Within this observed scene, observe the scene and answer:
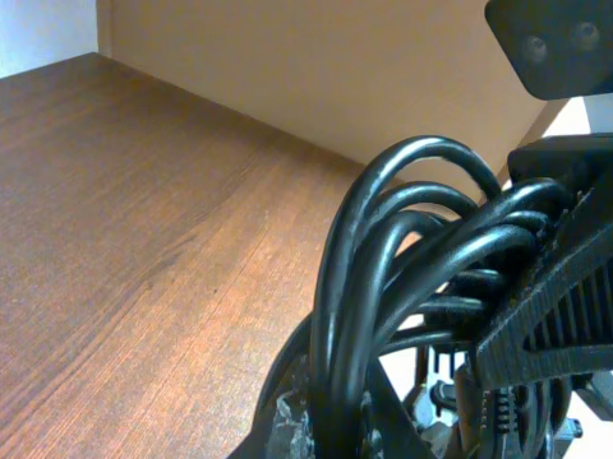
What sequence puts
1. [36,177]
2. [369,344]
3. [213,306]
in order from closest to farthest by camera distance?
[369,344]
[213,306]
[36,177]

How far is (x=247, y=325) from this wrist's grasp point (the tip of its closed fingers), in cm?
39.0

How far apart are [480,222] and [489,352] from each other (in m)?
0.032

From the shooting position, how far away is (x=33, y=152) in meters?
0.596

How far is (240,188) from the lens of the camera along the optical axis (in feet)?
2.173

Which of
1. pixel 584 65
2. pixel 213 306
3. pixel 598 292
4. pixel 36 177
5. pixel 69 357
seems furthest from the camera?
pixel 36 177

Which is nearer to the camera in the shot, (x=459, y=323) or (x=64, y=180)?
(x=459, y=323)

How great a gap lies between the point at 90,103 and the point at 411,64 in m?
0.552

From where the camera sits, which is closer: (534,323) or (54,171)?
(534,323)

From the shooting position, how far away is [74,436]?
0.347 metres

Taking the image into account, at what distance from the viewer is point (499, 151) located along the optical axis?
29.03 inches

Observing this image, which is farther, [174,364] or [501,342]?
[174,364]

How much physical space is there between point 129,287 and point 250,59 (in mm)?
517

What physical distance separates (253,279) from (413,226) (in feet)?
1.460

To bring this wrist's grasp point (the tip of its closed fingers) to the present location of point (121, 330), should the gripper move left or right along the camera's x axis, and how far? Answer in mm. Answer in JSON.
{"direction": "left", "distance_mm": 190}

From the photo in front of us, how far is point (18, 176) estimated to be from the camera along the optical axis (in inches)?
21.76

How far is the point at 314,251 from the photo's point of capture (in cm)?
59.6

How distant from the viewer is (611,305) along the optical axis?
0.101 meters

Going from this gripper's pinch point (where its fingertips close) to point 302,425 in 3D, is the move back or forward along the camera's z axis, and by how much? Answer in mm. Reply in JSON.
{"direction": "back", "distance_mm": 31}

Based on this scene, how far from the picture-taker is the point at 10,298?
0.424 metres

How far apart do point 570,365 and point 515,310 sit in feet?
0.080

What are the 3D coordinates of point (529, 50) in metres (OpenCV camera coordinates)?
(0.074, -0.060, 0.132)

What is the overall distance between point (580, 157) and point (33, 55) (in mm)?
877

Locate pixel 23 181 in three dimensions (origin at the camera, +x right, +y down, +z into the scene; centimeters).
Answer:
(-35.2, -6.0, 54.9)

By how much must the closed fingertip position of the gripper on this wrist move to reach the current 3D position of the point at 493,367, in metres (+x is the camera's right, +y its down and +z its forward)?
(0.039, 0.001, 0.005)

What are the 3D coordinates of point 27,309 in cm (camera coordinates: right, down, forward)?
(-26.6, 7.7, 42.0)

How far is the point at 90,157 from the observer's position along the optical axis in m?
0.619
